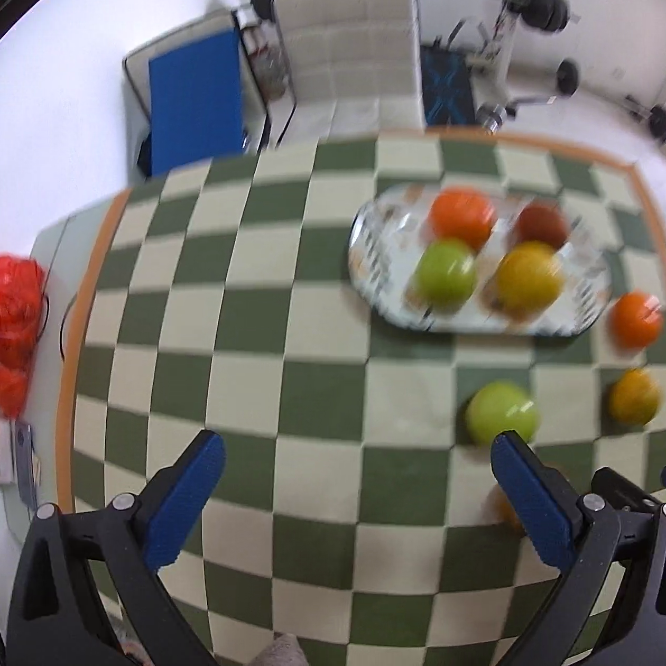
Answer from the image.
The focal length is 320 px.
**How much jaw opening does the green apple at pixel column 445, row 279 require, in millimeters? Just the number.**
54

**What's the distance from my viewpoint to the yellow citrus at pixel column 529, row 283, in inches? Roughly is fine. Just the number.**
9

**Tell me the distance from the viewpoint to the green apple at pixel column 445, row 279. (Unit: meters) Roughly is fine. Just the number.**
0.25

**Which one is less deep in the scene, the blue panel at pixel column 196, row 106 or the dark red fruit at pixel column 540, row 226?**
dark red fruit

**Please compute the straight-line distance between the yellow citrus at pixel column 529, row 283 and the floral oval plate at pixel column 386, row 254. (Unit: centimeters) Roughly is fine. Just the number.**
14

